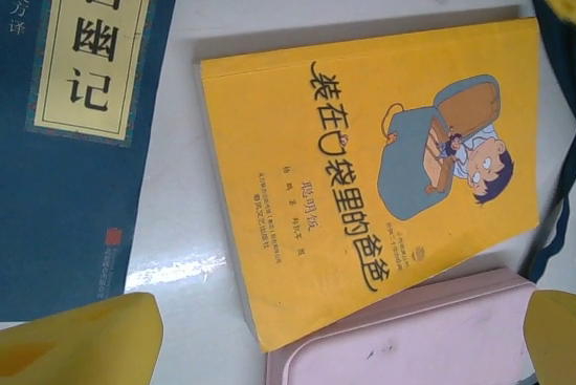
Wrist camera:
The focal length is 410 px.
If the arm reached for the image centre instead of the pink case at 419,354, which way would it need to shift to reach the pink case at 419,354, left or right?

Right.

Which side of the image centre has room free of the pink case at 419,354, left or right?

Left.

